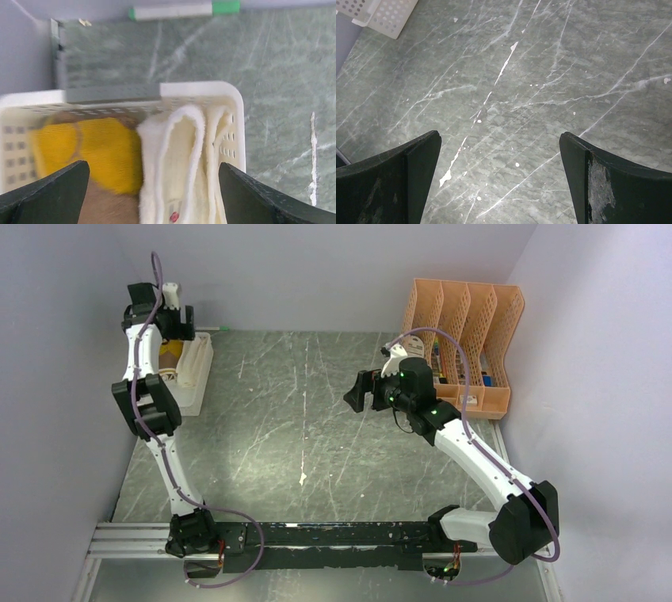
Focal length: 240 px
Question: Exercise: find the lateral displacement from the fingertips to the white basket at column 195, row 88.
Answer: right 3.1 cm

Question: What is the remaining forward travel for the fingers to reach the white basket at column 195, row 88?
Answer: 7.2 cm

